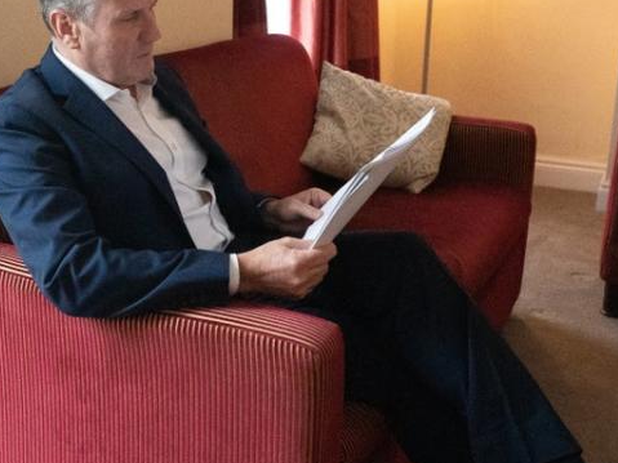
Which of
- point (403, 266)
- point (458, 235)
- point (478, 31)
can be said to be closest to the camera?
point (403, 266)

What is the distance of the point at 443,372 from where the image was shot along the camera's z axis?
4.97 ft

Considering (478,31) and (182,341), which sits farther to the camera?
(478,31)

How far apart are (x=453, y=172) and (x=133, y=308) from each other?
159 centimetres

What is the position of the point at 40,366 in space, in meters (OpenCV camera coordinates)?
(-0.42, 0.21, 1.48)

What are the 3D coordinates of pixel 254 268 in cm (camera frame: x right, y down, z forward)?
(-8, 6, 138)

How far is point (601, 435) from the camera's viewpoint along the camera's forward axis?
2.15m

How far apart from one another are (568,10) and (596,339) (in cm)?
198

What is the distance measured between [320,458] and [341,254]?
0.44 meters

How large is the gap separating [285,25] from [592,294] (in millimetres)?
1398

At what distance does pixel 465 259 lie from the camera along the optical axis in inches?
83.9

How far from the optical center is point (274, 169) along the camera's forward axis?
2.41 metres

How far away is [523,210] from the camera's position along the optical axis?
263 cm

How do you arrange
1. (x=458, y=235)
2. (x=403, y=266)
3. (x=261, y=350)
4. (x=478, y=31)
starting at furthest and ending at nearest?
(x=478, y=31) → (x=458, y=235) → (x=403, y=266) → (x=261, y=350)

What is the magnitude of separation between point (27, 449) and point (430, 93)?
11.1 ft

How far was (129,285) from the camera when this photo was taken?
4.32ft

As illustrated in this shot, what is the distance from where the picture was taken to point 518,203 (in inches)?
102

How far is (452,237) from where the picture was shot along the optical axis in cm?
222

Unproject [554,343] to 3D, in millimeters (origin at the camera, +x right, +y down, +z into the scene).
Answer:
(697, 319, 2642)

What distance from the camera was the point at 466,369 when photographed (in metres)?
1.50

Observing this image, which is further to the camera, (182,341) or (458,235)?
(458,235)

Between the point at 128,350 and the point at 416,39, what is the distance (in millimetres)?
3420
